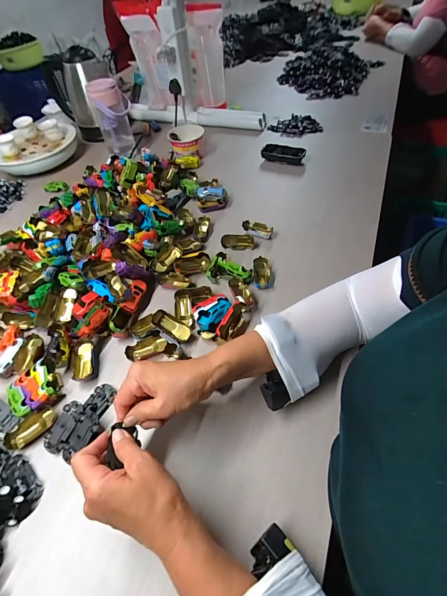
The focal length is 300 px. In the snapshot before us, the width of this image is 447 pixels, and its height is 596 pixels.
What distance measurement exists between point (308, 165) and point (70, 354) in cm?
65.4

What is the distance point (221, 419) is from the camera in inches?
16.01

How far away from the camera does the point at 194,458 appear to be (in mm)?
387

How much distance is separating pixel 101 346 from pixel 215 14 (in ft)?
2.50

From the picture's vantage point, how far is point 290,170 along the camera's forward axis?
0.73 meters

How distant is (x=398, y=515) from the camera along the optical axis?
0.663 ft

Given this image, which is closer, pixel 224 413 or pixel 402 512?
pixel 402 512

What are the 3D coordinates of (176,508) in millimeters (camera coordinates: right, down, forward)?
(-43, 191, 275)

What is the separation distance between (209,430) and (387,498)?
0.23 m

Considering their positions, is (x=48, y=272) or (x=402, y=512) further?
(x=48, y=272)

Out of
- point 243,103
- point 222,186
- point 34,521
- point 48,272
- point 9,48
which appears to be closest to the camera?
point 34,521

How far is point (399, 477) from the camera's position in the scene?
8.34 inches

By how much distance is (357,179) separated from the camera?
2.286ft

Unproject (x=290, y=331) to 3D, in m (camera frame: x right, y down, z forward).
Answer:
(0.081, 0.041, 0.371)

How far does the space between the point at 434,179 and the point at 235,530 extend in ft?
4.43

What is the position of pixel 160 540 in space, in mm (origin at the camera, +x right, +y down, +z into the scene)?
(-54, 209, 263)

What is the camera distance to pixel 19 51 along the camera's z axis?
1.63 m

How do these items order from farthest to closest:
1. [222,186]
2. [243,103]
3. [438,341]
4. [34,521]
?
[243,103] → [222,186] → [34,521] → [438,341]

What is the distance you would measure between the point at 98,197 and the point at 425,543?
2.253 ft

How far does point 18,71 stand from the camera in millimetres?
1752

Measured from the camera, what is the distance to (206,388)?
0.33 meters

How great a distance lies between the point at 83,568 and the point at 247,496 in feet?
0.62

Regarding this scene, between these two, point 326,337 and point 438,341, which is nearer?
point 438,341
